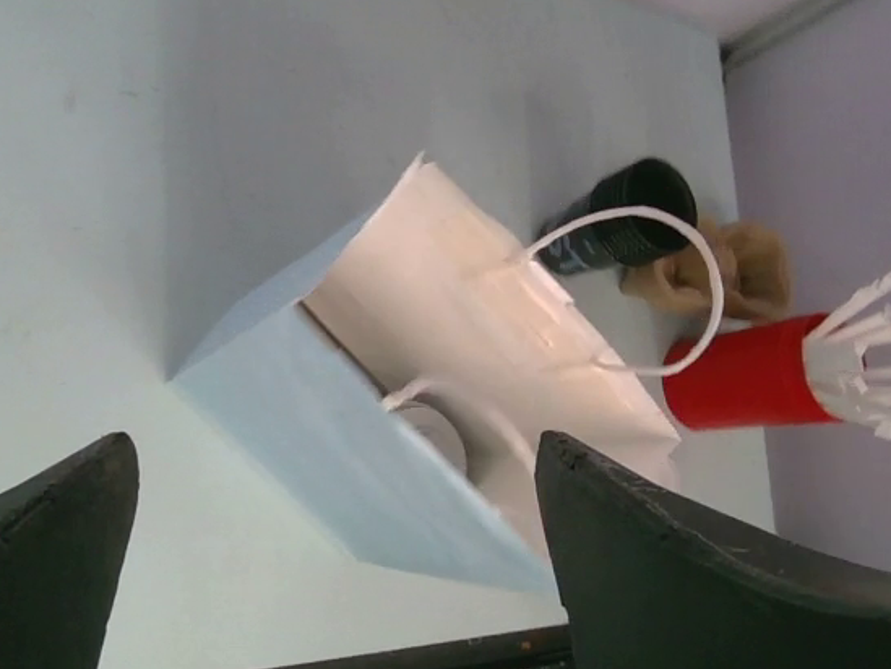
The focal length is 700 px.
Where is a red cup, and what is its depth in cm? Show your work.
Location: (742, 387)
Opposite edges: (662, 382), (803, 369)
Size in pixels = √((803 − 662)² + (382 − 369)²) = 142 px
Real size ≈ 14.5 cm
Distance from the camera = focal length × real size / size in pixels = 700 × 14.5 / 142 = 71.5 cm
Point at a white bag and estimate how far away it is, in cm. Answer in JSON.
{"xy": [456, 330], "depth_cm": 44.6}
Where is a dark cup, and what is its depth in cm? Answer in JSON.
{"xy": [628, 241], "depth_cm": 60.5}
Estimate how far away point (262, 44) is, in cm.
61.4
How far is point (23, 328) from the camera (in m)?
0.496
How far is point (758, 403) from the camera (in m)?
0.677
